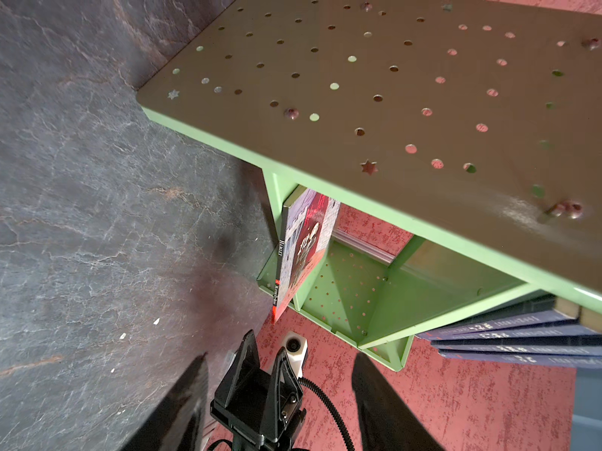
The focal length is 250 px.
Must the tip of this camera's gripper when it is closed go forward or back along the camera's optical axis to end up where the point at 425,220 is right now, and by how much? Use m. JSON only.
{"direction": "forward", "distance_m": 0.033}

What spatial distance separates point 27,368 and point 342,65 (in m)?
0.326

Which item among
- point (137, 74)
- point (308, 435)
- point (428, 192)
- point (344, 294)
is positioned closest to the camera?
point (428, 192)

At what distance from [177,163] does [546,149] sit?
0.898 feet

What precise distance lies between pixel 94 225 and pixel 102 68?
10.9cm

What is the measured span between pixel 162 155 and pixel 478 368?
42.46 inches

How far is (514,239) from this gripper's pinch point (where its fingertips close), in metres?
0.115

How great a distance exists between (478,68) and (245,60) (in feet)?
0.526

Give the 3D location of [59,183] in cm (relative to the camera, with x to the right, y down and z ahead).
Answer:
(-16.3, -2.7, 15.8)

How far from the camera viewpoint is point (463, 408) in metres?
0.835

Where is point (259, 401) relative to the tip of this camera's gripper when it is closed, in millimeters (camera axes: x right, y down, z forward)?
(-41, 141, 201)

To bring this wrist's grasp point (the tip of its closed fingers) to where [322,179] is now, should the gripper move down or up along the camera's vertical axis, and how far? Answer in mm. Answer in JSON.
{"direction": "up", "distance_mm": 74}

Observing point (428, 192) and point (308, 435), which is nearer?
point (428, 192)

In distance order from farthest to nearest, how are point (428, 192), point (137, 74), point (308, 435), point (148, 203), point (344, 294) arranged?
1. point (308, 435)
2. point (344, 294)
3. point (148, 203)
4. point (137, 74)
5. point (428, 192)

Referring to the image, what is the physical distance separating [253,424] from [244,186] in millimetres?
285

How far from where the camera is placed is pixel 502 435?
2.648ft

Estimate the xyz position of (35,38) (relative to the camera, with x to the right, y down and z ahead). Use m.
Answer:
(-0.141, -0.094, 0.124)

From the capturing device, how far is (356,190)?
0.136m

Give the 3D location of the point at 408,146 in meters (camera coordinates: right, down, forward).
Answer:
(0.059, -0.042, 0.147)

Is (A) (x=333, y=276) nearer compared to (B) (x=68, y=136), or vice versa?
(B) (x=68, y=136)

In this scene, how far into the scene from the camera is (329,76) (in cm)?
17.8

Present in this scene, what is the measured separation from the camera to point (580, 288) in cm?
11.3

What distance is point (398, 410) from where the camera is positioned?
0.069 meters

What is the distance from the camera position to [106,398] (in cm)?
28.3

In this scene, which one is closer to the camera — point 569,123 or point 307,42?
point 569,123

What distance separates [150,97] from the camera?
0.589ft

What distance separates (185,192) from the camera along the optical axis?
274mm
